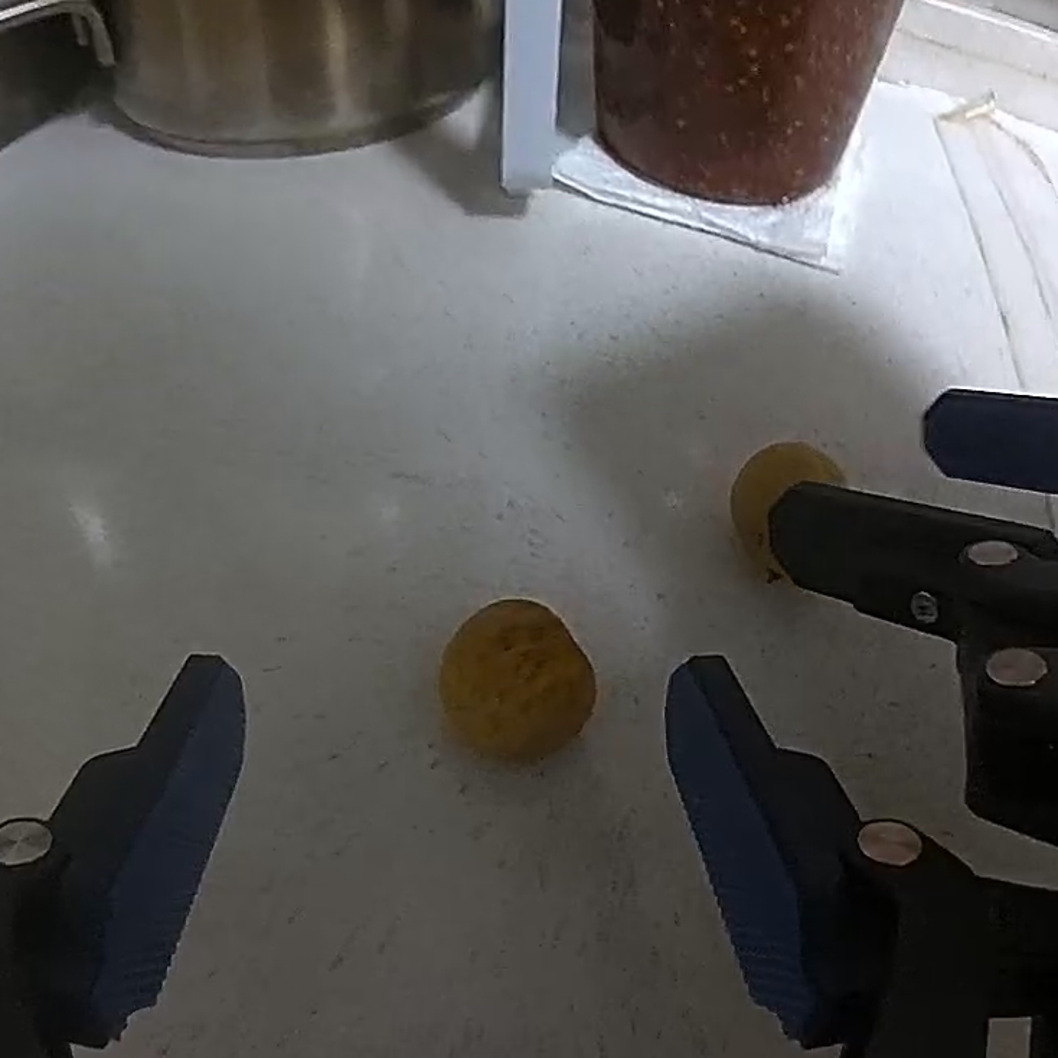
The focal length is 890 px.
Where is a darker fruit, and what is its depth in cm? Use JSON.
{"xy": [519, 682], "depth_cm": 13.9}
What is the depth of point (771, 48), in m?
0.215
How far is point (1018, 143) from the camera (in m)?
0.312
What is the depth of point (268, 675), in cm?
16.0
